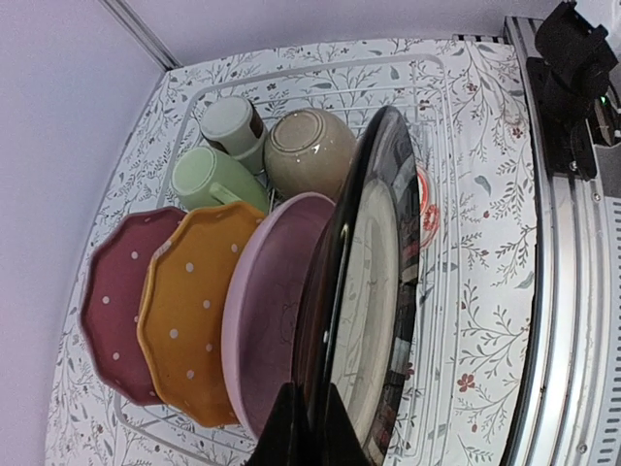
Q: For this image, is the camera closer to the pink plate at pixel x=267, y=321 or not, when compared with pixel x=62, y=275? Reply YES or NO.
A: YES
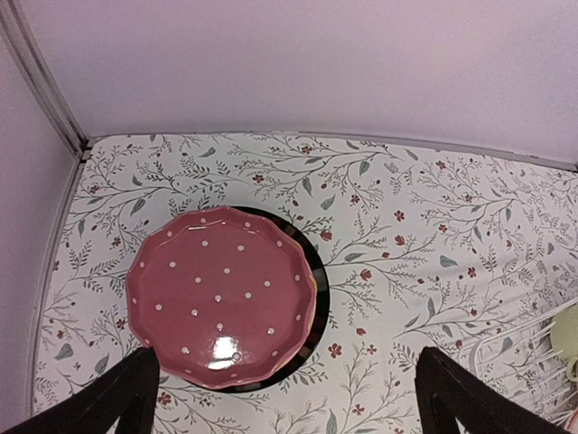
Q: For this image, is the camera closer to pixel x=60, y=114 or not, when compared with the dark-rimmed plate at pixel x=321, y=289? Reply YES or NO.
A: NO
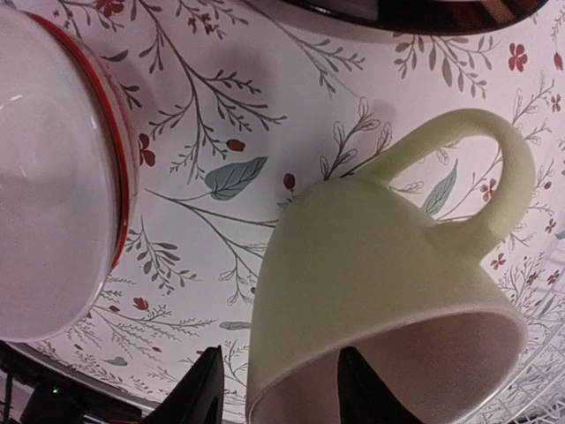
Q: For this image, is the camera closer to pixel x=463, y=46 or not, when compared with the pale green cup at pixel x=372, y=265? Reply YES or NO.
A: NO
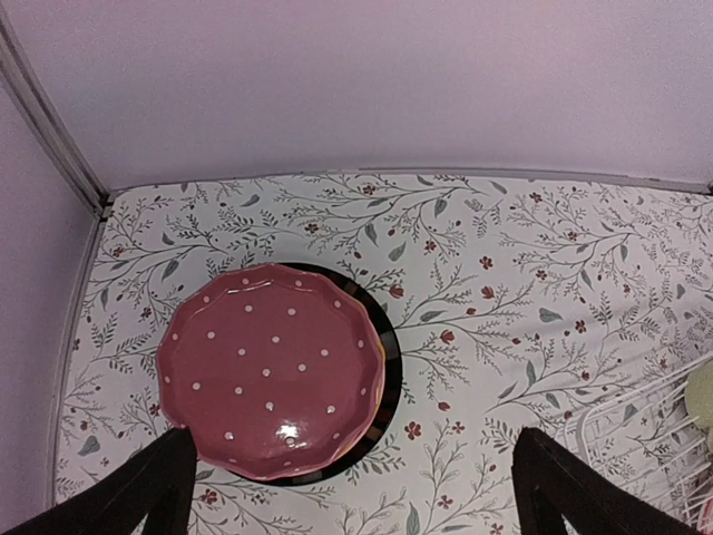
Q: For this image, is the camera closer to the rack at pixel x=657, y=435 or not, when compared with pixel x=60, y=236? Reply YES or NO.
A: YES
